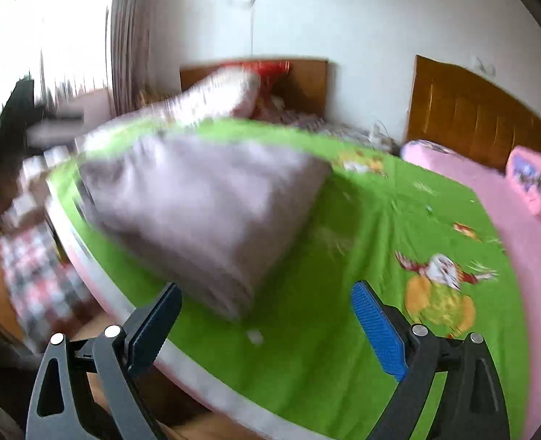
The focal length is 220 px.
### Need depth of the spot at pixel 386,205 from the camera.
Approximately 0.283 meters.

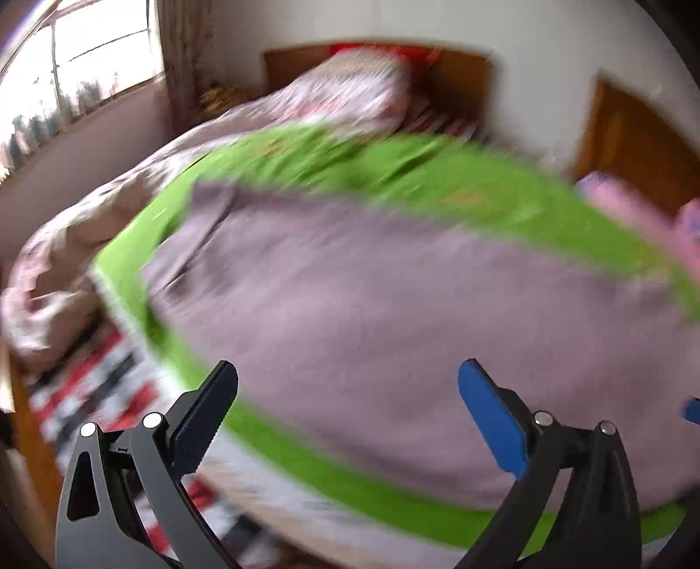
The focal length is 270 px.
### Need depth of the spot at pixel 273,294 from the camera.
Approximately 0.176 meters.

